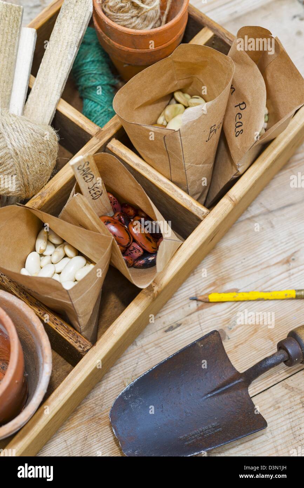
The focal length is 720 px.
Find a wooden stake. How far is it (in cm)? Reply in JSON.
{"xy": [22, 70], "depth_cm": 56.3}
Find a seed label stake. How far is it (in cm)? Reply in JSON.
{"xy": [91, 184], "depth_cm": 51.8}
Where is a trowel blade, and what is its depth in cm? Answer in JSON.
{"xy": [186, 405], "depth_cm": 55.6}
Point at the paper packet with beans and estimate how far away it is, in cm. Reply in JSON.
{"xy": [195, 120], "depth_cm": 50.3}
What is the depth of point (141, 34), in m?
0.536
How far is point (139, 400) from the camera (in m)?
0.550
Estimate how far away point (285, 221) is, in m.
0.617
